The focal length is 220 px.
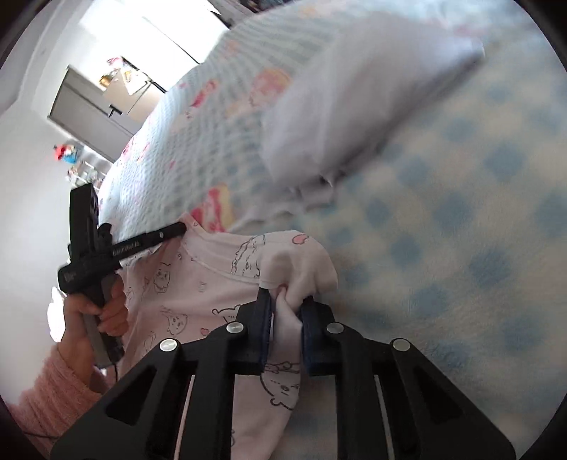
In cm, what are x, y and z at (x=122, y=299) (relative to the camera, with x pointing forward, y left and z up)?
(19.0, 18.2, -8.0)

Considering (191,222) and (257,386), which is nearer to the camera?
(257,386)

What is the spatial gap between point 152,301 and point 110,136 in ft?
9.772

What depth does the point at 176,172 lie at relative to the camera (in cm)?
33.9

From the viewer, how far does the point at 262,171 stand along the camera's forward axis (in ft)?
0.715

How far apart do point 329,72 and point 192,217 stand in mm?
210

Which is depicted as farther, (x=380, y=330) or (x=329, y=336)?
(x=380, y=330)

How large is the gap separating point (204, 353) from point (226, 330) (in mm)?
16

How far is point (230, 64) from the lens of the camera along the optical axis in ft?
1.806

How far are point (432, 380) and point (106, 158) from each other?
343.6cm

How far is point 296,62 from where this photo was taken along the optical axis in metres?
0.281

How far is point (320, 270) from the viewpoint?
0.363ft

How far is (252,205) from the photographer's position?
19.9 centimetres

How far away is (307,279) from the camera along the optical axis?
0.348 feet

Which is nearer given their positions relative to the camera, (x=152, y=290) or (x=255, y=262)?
(x=255, y=262)

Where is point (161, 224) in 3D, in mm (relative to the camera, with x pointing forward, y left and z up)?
(275, 171, 8)

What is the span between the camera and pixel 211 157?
29.6 centimetres

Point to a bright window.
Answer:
[152,32]
